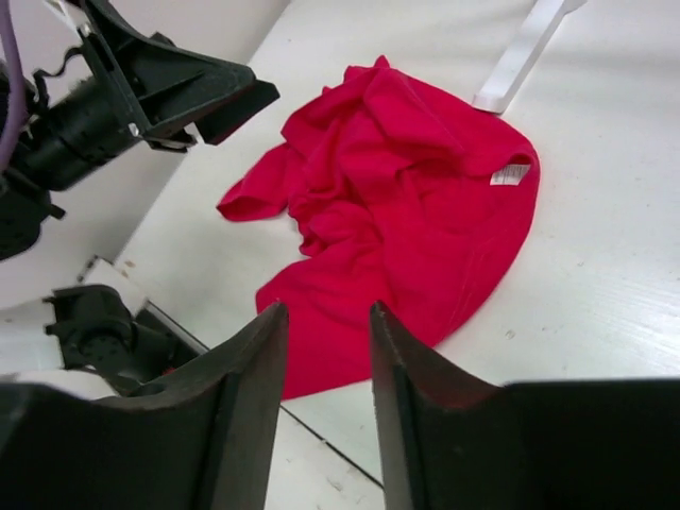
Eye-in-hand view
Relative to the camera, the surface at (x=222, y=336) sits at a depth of 0.519 m.
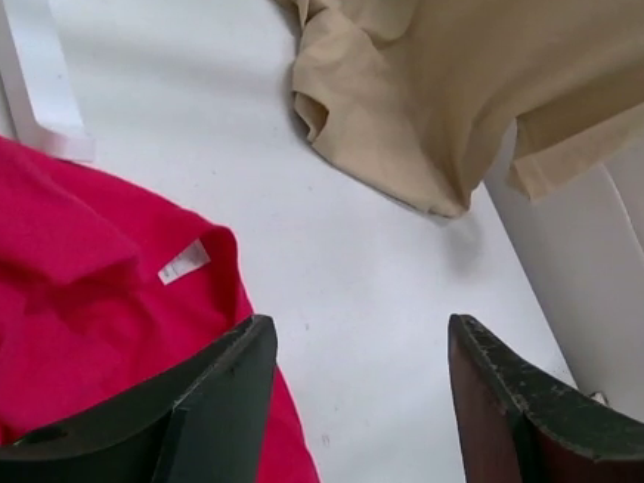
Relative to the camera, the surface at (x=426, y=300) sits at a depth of 0.567 m.
